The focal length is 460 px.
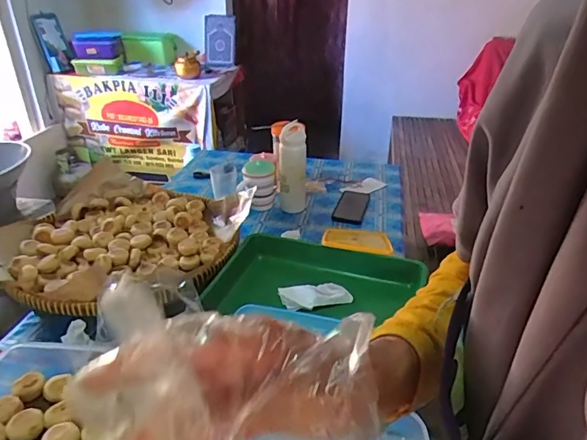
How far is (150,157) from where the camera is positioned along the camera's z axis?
262.7 cm

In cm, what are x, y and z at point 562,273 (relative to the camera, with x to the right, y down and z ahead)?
(10.4, 2.1, 17.2)

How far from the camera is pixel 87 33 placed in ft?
8.173

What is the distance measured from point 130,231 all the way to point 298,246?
333mm

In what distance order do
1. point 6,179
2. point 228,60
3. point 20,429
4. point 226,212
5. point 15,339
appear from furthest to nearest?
point 228,60, point 6,179, point 226,212, point 15,339, point 20,429

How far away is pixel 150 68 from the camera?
249.2cm

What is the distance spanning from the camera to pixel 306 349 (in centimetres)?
22.5

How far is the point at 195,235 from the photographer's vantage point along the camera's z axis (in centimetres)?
92.6

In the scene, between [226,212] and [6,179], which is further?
[6,179]

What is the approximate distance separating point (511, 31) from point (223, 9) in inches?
62.37

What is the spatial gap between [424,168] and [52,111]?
1.982 metres

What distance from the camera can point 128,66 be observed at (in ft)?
8.104

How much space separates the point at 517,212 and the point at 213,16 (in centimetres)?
267.5

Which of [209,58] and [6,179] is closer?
[6,179]

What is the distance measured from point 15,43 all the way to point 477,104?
2.357 m

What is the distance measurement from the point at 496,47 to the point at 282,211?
5.978ft

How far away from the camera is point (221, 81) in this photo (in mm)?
2486

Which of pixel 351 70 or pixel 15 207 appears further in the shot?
pixel 351 70

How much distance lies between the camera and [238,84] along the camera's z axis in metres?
2.741

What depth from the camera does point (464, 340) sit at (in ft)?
0.785

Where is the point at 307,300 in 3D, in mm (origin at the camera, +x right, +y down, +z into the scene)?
(25, 139, 785)

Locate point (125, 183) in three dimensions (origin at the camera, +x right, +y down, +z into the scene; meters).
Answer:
(-0.380, -0.083, 1.047)

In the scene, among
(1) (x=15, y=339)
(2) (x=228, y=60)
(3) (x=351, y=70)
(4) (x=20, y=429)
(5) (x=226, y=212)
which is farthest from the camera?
(2) (x=228, y=60)
